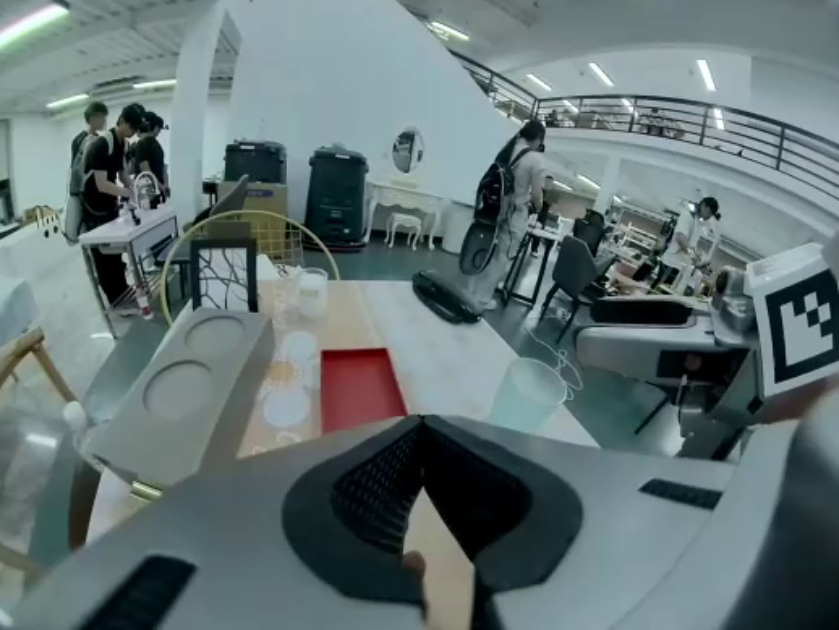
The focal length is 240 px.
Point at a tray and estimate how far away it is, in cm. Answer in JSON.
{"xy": [360, 389], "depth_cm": 31.4}
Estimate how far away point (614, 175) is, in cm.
346.2
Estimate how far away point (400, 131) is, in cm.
269.3
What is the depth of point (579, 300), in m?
1.62
